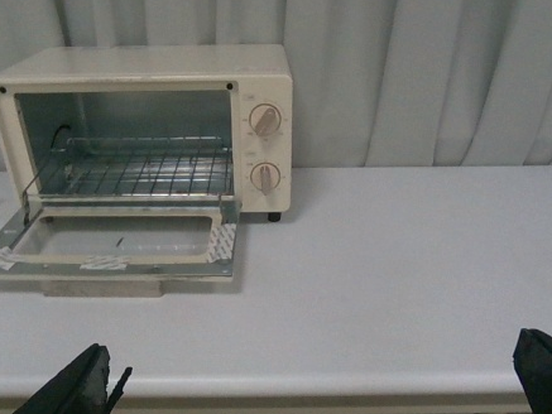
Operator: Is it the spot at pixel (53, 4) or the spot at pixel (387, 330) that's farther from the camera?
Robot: The spot at pixel (53, 4)
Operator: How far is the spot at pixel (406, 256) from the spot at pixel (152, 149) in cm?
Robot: 41.0 cm
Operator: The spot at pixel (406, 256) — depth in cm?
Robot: 63.1 cm
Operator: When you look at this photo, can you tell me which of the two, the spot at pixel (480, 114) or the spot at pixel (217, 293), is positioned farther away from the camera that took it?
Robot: The spot at pixel (480, 114)
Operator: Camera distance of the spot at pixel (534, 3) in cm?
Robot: 70.8 cm
